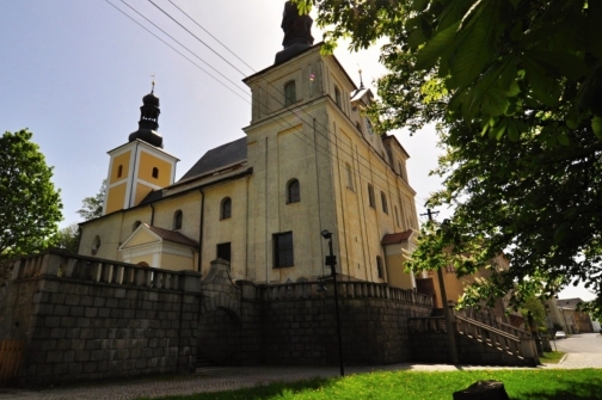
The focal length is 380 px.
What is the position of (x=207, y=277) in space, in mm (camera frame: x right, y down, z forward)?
(-3660, 2994, 14574)

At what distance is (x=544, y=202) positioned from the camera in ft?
24.4

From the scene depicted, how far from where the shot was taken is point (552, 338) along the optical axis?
152 ft

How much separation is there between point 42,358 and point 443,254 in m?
10.8

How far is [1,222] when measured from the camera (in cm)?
2496

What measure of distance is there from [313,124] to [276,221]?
6323 millimetres

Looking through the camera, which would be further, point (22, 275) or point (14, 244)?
point (14, 244)

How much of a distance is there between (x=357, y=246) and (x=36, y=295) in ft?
54.4

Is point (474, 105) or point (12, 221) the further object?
point (12, 221)

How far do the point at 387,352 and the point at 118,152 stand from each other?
32.4 meters

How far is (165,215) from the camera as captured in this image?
2861 cm

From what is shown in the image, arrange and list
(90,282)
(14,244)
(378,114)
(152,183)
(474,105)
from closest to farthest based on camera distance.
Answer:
(474,105)
(90,282)
(378,114)
(14,244)
(152,183)

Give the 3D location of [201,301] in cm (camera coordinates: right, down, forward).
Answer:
(-366, 368, 1371)

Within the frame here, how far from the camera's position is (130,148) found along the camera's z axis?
119 feet

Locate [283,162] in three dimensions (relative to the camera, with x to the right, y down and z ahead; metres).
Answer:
(-1.16, -2.34, 23.84)

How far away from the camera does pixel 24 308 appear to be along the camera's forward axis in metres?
9.67

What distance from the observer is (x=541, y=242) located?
7.36 meters

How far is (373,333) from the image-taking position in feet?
52.9

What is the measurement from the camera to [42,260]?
961 centimetres

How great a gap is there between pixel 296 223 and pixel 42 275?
1417 centimetres

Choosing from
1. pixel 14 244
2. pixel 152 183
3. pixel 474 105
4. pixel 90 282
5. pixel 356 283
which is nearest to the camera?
pixel 474 105

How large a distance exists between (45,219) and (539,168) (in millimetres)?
30855

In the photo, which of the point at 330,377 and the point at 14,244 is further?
the point at 14,244
